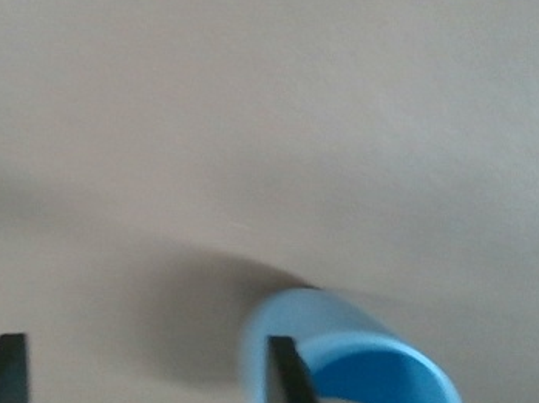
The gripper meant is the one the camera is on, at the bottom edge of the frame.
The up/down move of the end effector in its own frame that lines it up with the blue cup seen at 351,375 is 0.043 metres down.
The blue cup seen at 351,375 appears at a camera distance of 0.266 metres.
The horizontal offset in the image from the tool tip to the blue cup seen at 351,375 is 0.086 metres right.
